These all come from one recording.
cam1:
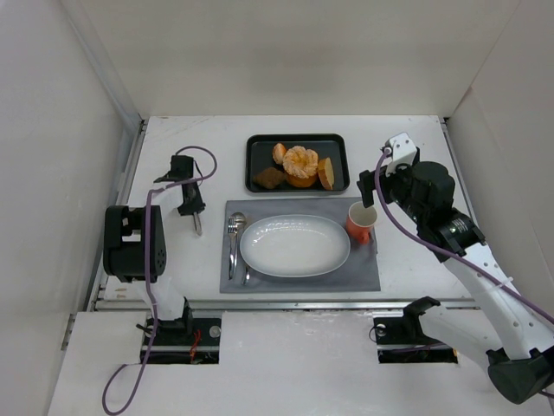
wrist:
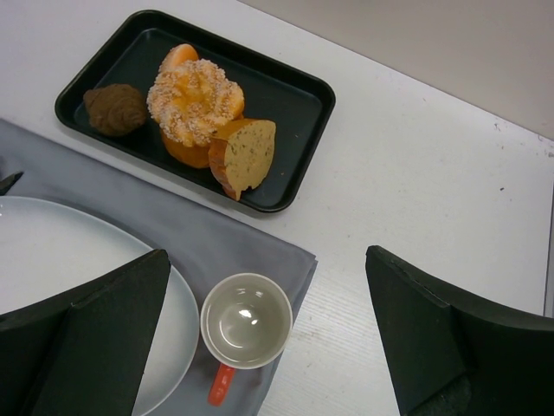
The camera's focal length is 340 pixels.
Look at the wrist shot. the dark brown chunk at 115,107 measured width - 7.2 cm.
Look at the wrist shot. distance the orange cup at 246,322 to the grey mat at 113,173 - 25.6 cm.
